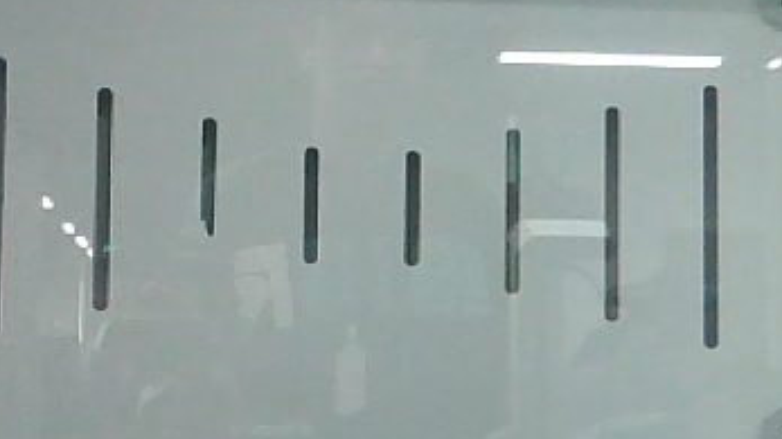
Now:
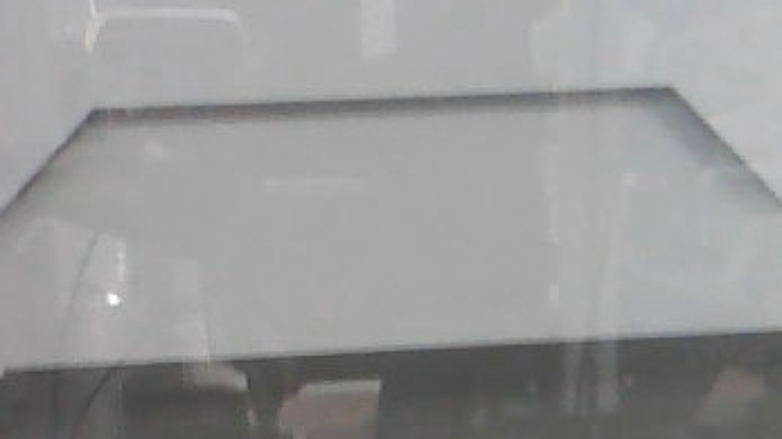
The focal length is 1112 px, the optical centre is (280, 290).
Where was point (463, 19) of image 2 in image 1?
[428, 408]
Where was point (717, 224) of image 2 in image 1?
out of view
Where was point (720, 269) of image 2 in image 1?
out of view
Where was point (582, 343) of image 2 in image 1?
out of view
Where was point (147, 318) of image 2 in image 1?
out of view
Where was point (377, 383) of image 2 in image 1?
out of view
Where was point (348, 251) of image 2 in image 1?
out of view
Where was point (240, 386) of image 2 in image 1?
out of view
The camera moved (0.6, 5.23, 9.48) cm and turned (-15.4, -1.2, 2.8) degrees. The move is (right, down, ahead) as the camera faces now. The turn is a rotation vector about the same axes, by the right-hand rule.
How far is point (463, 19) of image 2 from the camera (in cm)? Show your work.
Same point in image 1: (428, 408)
Lens distortion: small
Without the rotation = (428, 408) rotated by (15.4, 1.2, -2.8) degrees = (452, 99)
Shift in y = 99 − 19 = 80 px
Pixels from centre = 99 − 290 = -191 px
Depth = (focal length × move down − pixels from centre × move ahead) ÷ shift = (1112 × 5.23 − (-191) × 9.48) ÷ 80 = (5815.76 − (-1810.68)) ÷ 80 = 7626.44 ÷ 80 = 95.3 cm
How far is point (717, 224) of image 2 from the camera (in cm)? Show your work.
Same point in image 1: out of view, so can't triangulate
Depth by eye ≈ 103.6 cm
